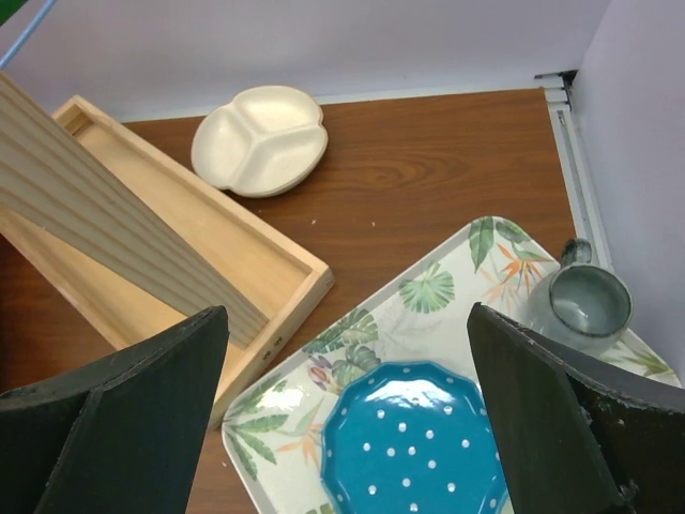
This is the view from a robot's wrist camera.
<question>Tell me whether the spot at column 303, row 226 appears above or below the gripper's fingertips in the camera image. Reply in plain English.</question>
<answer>In the camera image, the spot at column 303, row 226 is above the gripper's fingertips.</answer>
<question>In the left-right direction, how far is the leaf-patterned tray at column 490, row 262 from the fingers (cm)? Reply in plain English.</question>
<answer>About 18.0 centimeters to the right, I think.</answer>
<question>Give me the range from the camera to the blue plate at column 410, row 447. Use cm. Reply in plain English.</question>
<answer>Roughly 45.1 centimeters from the viewpoint.</answer>
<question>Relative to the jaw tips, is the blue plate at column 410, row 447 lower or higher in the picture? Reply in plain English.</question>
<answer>In the picture, the blue plate at column 410, row 447 appears lower than the jaw tips.</answer>
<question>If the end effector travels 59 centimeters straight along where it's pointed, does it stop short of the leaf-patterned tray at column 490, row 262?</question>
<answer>nope</answer>
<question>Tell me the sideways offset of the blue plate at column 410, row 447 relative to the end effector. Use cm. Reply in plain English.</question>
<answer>Something like 6.5 centimeters to the right.</answer>
